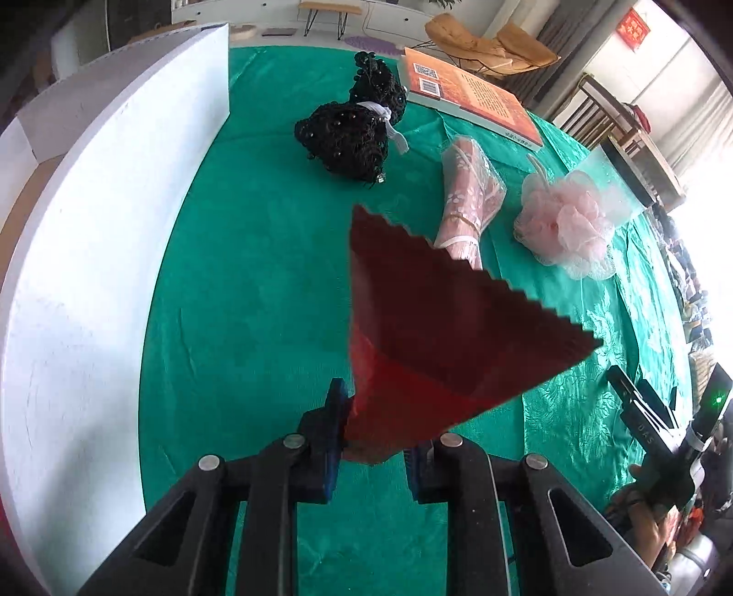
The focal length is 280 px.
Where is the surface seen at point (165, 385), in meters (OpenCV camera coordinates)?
(-0.111, 0.038, 0.119)

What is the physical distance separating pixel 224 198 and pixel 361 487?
19.8cm

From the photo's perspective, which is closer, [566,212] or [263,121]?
[566,212]

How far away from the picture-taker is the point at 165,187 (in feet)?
0.406

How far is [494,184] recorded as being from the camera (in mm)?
202

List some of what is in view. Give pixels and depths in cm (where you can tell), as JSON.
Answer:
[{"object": "green tablecloth", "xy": [257, 284], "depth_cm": 15.1}, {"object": "white box wall", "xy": [92, 239]}, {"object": "orange book", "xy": [472, 96], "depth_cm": 27.0}, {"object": "pink mesh bath puff", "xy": [568, 225]}]

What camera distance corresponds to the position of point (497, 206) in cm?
20.4

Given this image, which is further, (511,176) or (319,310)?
(511,176)

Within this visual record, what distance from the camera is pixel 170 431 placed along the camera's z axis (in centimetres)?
11.2

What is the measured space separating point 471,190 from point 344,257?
9.9 cm

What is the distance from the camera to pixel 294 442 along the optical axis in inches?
2.95

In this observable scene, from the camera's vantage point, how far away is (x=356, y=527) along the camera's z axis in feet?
0.398

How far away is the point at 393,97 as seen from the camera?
0.599 feet

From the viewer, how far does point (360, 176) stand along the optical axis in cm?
18.1

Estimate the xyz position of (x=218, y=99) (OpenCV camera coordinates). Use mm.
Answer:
(-124, -176, 154)

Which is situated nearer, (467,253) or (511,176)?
(467,253)

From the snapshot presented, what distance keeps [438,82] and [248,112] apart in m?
0.234

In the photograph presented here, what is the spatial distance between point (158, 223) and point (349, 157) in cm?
12.8
